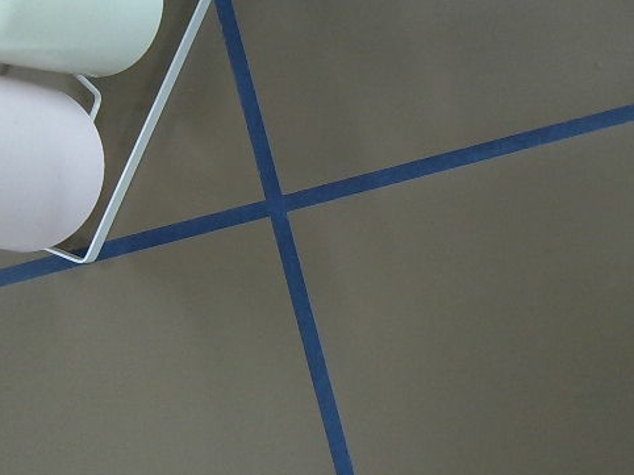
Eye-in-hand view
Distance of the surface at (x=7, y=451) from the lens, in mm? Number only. 353
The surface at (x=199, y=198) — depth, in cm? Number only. 35.7
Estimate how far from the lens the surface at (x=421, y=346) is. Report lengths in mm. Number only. 353
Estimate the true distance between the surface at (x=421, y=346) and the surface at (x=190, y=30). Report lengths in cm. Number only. 22.9
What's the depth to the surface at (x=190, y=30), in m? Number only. 0.359
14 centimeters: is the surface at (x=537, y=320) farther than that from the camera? Yes
